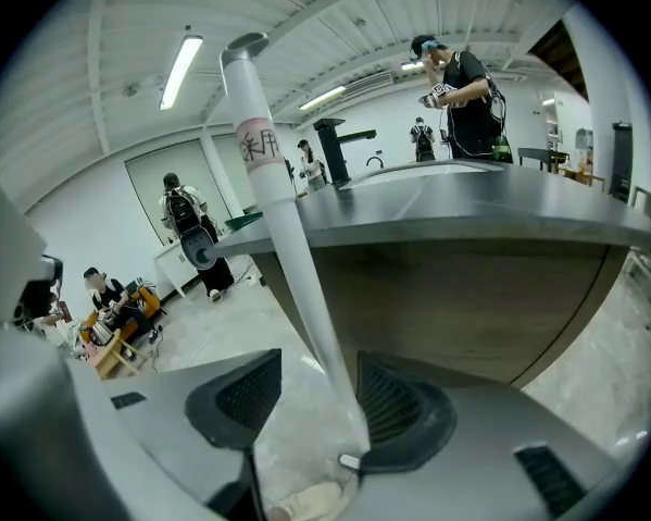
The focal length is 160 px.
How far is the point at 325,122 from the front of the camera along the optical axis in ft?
1.177

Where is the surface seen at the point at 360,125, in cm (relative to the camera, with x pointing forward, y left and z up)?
(360.2, -92.2, 350.7)

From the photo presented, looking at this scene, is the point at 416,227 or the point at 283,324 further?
the point at 283,324

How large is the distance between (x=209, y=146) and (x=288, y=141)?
85.04 inches

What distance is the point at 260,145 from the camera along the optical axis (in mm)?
66

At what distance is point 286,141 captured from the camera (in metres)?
3.878

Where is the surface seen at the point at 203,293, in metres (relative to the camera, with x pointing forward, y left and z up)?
(1.933, 1.691, -0.438)

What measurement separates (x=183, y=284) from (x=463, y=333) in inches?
123.22

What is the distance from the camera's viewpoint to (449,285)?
12.3 centimetres

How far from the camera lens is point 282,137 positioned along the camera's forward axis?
3763 mm

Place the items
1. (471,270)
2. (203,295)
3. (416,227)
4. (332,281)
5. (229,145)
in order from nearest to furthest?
(416,227)
(471,270)
(332,281)
(203,295)
(229,145)

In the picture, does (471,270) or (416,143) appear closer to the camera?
(471,270)

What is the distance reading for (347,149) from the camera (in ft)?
13.530

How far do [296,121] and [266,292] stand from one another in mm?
4651

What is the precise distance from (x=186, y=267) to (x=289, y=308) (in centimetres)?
283.4

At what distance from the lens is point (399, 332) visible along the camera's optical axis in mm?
177

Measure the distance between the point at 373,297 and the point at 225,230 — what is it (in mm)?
3707

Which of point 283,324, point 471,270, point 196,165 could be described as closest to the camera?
point 471,270

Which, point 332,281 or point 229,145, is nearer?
point 332,281

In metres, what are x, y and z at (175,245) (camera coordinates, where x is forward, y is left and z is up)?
(1.959, 2.269, 0.262)

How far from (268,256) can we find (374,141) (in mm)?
4859

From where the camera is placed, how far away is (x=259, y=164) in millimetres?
69

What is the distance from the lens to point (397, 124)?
10.564 feet
